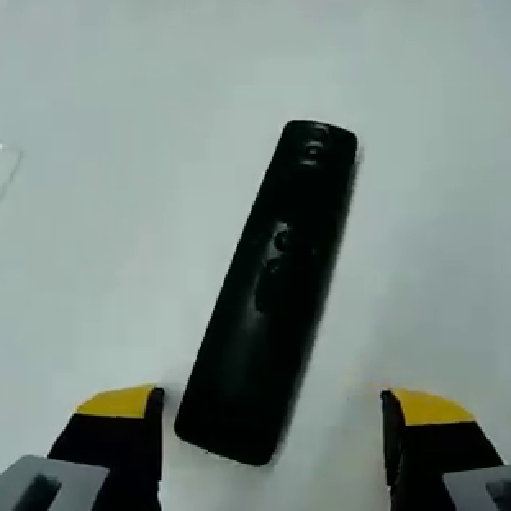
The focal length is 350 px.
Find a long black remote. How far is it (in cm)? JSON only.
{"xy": [233, 415], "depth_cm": 11.0}
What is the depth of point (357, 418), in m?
0.119
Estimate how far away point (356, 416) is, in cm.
11.9
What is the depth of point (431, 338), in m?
0.133
